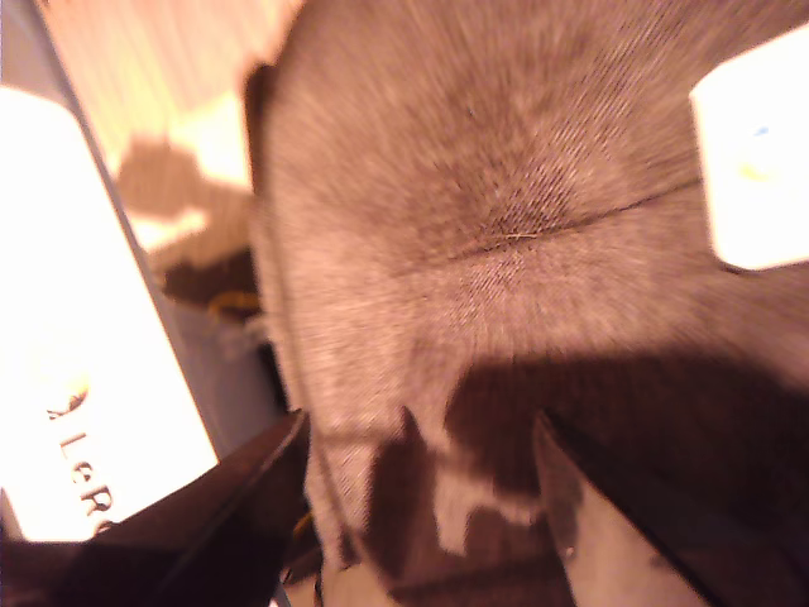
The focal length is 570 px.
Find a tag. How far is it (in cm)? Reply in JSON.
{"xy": [759, 166], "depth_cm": 12.6}
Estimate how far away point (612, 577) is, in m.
0.093
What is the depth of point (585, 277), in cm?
15.9
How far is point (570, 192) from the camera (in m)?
0.160
